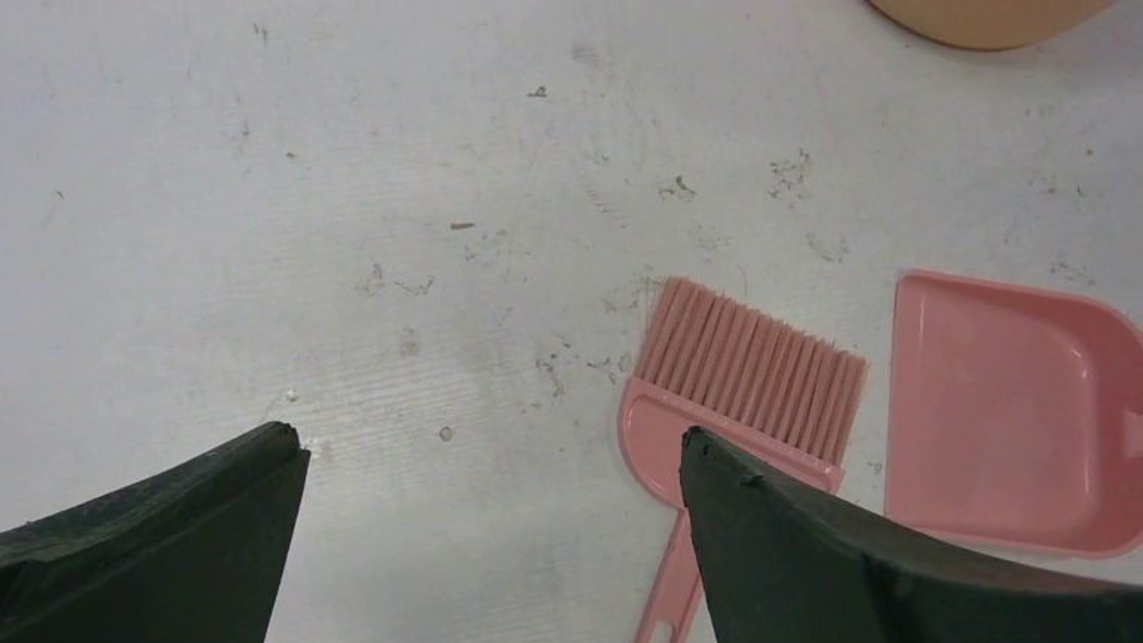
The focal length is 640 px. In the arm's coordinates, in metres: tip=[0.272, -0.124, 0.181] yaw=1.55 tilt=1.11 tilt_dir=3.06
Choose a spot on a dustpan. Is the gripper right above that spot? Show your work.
Dustpan: at (1014, 468)
Spot straight below the gripper: (457, 475)
Error right in the image ~ 0.306 m
Error up in the image ~ 0.008 m
Image right, in the arm's axes = (cos(yaw), sin(yaw)) = (cos(1.55), sin(1.55)) = (0.021, 1.000)
Image up, in the arm's axes = (-sin(yaw), cos(yaw)) = (-1.000, 0.021)
Move = error right * image right + error up * image up = 0.306 * (0.021, 1.000) + 0.008 * (-1.000, 0.021) = (-0.002, 0.306) m
New position = tip + move = (0.272, -0.124) + (-0.002, 0.306) = (0.270, 0.182) m
Length of the move = sqrt((-0.002)**2 + 0.306**2) = 0.306 m
Lined up (within 0.02 m)? 0.306 >= 0.02, so no
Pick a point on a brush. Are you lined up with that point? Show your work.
Brush: at (742, 377)
Spot straight below the gripper: (457, 475)
Error right in the image ~ 0.149 m
Error up in the image ~ 0.053 m
Image right, in the arm's axes = (cos(yaw), sin(yaw)) = (cos(1.55), sin(1.55)) = (0.021, 1.000)
Image up, in the arm's axes = (-sin(yaw), cos(yaw)) = (-1.000, 0.021)
Move = error right * image right + error up * image up = 0.149 * (0.021, 1.000) + 0.053 * (-1.000, 0.021) = (-0.050, 0.150) m
New position = tip + move = (0.272, -0.124) + (-0.050, 0.150) = (0.222, 0.026) m
Length of the move = sqrt((-0.050)**2 + 0.150**2) = 0.158 m
Lined up (within 0.02 m)? 0.158 >= 0.02, so no
